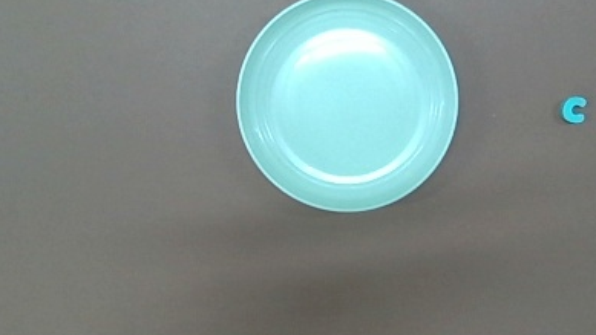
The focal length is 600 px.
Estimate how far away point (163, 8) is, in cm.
54.3
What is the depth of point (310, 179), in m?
0.553
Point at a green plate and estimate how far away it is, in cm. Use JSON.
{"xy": [348, 97], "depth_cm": 54.9}
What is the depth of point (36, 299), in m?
0.588
